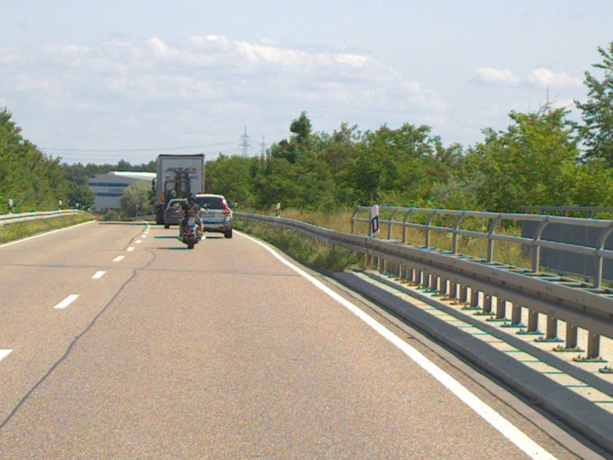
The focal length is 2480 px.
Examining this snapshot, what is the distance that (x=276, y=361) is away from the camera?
21006 millimetres

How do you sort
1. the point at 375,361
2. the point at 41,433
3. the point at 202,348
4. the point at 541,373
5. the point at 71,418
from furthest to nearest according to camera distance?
the point at 202,348, the point at 375,361, the point at 541,373, the point at 71,418, the point at 41,433

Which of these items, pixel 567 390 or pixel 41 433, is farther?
pixel 567 390

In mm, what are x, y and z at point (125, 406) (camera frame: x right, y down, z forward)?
(-1221, 1183, 16716)

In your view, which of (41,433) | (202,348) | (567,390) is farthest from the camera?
(202,348)

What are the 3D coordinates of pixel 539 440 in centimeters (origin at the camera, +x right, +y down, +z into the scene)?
(139, 125, 1481)

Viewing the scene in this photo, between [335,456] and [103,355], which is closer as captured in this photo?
[335,456]

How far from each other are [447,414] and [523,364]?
146 inches

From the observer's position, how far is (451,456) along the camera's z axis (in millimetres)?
13894

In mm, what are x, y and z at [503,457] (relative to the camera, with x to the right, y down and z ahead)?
(1098, 1260, 13839)

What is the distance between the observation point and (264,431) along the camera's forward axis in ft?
49.4

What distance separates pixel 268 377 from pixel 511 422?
3827 mm

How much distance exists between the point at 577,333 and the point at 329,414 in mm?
7749

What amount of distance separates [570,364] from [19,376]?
4365 mm

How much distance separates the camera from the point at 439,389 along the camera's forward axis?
60.0 ft

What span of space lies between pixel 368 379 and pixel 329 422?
3.56 m

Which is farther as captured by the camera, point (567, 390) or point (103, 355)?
point (103, 355)

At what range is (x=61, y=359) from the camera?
69.1ft

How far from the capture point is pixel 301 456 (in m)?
13.8

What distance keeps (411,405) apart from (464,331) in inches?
308

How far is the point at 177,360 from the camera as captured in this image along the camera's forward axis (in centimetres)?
2090

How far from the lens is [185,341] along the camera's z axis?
76.8ft

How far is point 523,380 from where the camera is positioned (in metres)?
19.0
